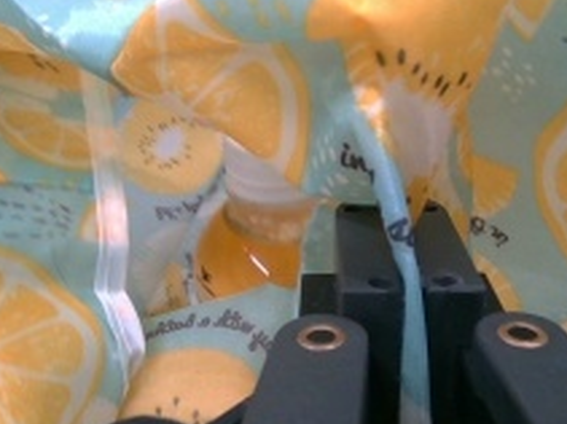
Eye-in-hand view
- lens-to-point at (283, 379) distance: 6.4 centimetres
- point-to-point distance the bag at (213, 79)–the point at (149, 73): 1.0 centimetres
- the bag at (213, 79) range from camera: 9.3 centimetres
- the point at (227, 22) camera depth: 8.7 centimetres
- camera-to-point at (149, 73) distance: 9.3 centimetres
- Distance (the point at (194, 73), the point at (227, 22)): 1.0 centimetres
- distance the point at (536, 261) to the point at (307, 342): 10.0 centimetres
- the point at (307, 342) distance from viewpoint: 7.1 centimetres
